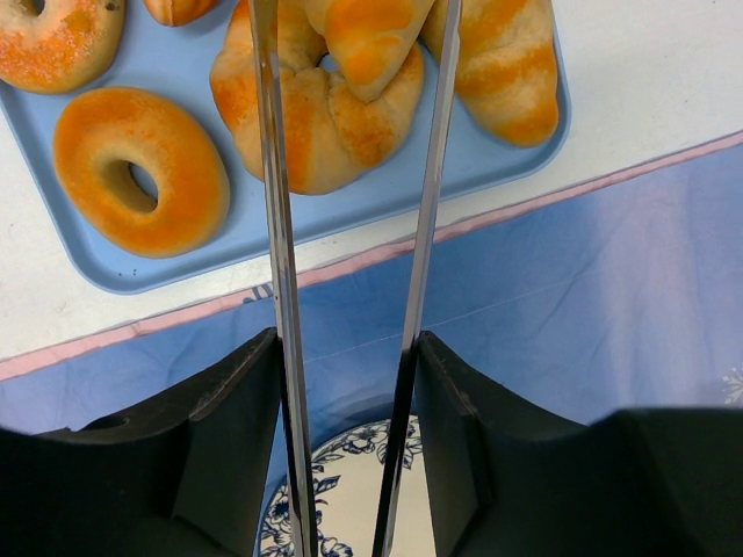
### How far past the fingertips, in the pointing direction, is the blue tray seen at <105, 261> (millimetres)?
approximately 108 mm

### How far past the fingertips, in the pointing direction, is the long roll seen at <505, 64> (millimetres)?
approximately 147 mm

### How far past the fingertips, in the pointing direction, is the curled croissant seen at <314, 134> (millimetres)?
approximately 112 mm

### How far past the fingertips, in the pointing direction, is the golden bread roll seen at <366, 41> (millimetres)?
approximately 123 mm

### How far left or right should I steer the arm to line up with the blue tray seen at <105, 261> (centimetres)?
left: 15.9 cm

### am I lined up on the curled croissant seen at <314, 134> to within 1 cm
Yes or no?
no

